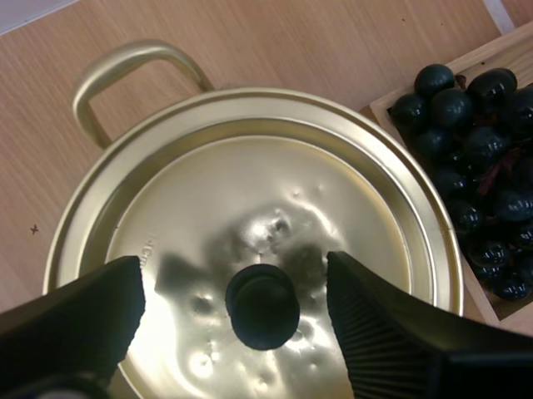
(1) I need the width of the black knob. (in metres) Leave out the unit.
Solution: 0.023
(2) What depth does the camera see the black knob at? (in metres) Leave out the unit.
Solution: 0.107
